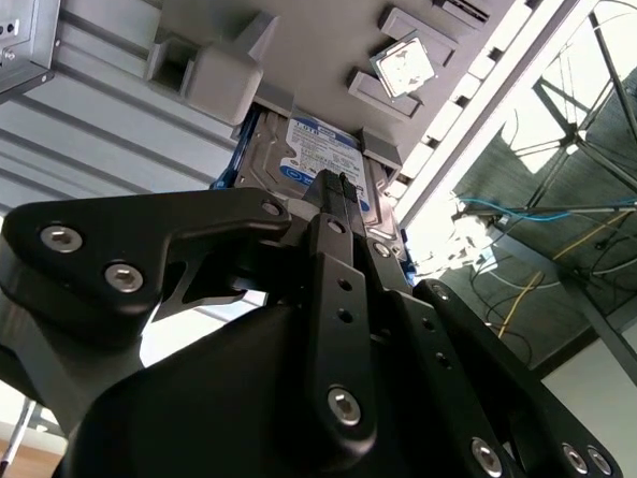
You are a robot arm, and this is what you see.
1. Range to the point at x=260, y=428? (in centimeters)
The depth is 6.4 cm.
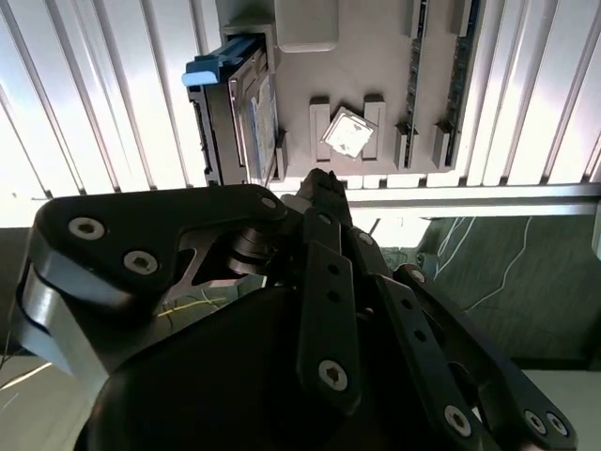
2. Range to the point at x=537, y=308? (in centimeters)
The depth is 159.7 cm.
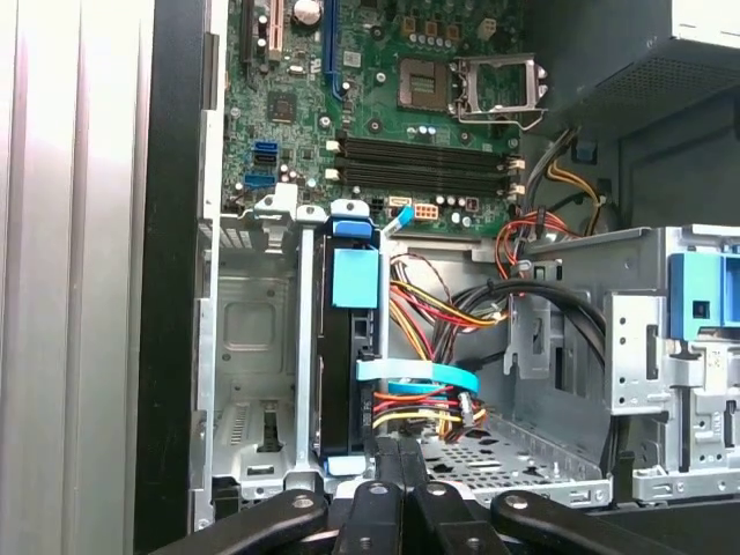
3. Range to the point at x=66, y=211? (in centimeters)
The depth is 32.1 cm.
